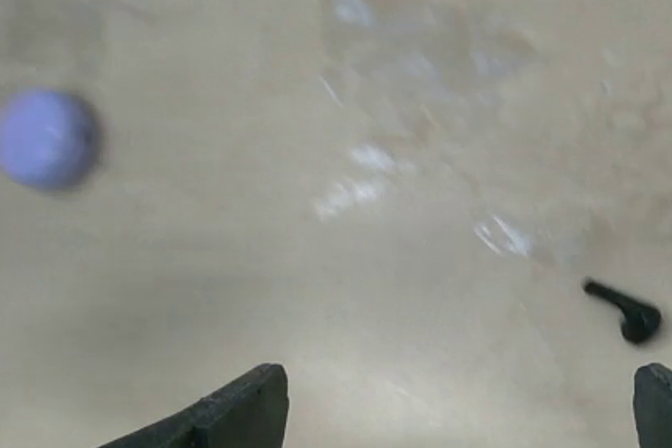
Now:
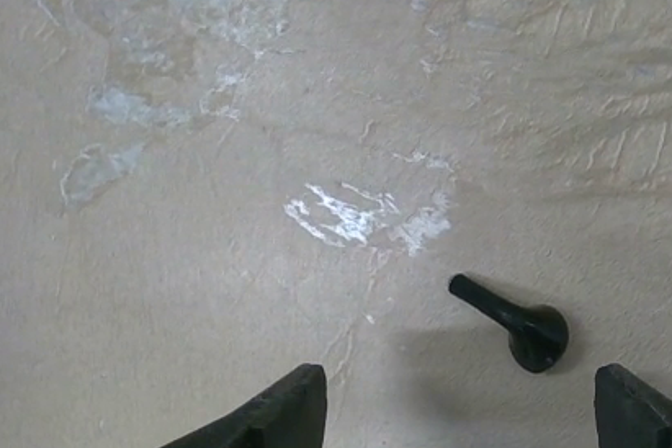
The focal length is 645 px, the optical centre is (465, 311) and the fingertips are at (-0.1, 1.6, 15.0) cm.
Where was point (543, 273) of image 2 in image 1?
[646, 283]
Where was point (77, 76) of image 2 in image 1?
[345, 136]
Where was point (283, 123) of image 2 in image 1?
[482, 178]
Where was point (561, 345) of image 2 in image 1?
[653, 330]
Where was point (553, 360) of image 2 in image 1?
[650, 334]
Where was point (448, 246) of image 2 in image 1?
[583, 261]
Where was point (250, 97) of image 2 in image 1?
[463, 160]
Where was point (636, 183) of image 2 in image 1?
out of view
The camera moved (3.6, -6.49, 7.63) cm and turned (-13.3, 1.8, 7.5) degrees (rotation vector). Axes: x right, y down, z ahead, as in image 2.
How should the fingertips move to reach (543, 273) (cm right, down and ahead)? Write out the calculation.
Match in image 1: (646, 283)
Lens distortion: small
Without the rotation = (646, 283) rotated by (13.3, -1.8, -7.5) degrees = (616, 107)
Parallax in y = 107 - 273 = -166 px
Pixels from centre = 107 - 311 = -204 px
Depth = (focal length * move down - pixels from centre * move ahead) / parallax = (645 * (-6.49) - (-204) * 7.63) / (-166) = (-4186.05 - (-1556.52)) / (-166) = -2629.53 / (-166) = 15.8 cm
Right of the camera = (x - centre x) * depth / focal length = (543 - 465) * 15.8 / 645 = 1.9 cm
Down from the camera = (y - centre y) * depth / focal length = (273 - 311) * 15.8 / 645 = -0.9 cm
Offset = (right, down, depth) - fingertips = (1.9, -0.9, 15.8) - (-0.1, 1.6, 15.0) = (2.0, -2.5, 0.8) cm
Between the fingers? no
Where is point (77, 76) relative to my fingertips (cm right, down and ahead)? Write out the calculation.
Match in image 1: (345, 136)
Lens distortion: small
Without the rotation = (345, 136) rotated by (13.3, -1.8, -7.5) degrees = (277, -19)
Parallax in x = 277 - 77 = 200 px
Pixels from centre = 277 - 465 = -188 px
Depth = (focal length * move right - pixels from centre * move ahead) / parallax = (645 * 3.6 - (-188) * 7.63) / 200 = (2322 - (-1434.44)) / 200 = 3756.44 / 200 = 18.8 cm
Right of the camera ≈ -11.5 cm
Down from the camera ≈ -7.0 cm
Offset = (right, down, depth) - fingertips = (-11.5, -7.0, 18.8) - (-0.1, 1.6, 15.0) = (-11.4, -8.6, 3.8) cm
Between the fingers? no
